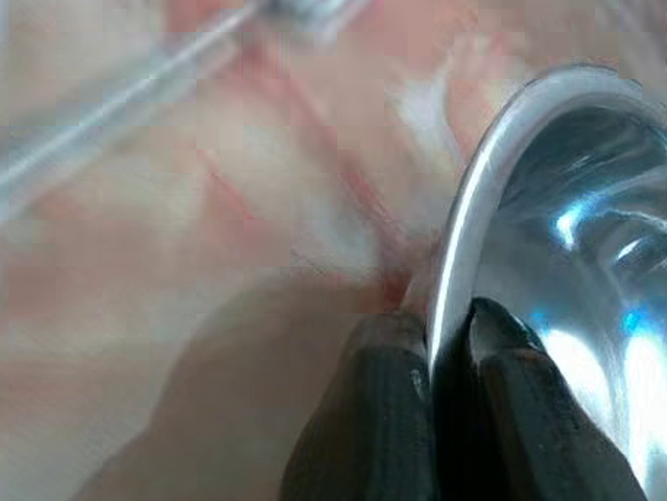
Seen from the camera, of pixel (30, 229) and pixel (620, 369) the further one is pixel (620, 369).
The distance between the lens and pixel (63, 308) is 4 inches.
The additional distance from the camera to pixel (483, 25), beyond pixel (258, 192), is 5 inches.
The picture puts pixel (22, 88) at a depth of 5 inches.
The Euclidean distance from pixel (258, 192) to pixel (63, 308) measures 2 inches.
Judging by eye, pixel (525, 364) is 3 inches from the camera.
Measured point to point, pixel (620, 369) and pixel (525, 364) are 5 inches apart.
